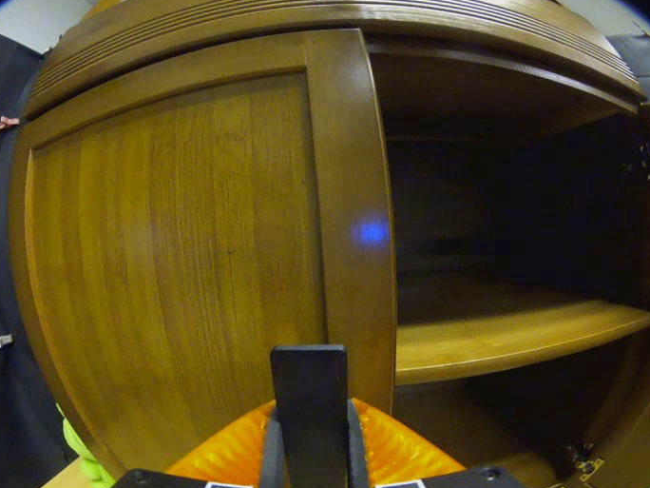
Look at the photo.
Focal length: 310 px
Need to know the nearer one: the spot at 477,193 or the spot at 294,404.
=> the spot at 294,404
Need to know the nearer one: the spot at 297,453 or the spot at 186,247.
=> the spot at 297,453
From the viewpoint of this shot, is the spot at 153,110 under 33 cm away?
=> yes
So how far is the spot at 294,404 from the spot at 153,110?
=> about 18.7 cm
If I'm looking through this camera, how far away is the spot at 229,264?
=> about 14.4 cm
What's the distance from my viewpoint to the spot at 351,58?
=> about 13.5 cm
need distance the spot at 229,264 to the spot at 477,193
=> about 50.4 cm
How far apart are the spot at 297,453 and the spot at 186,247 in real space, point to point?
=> about 12.6 cm
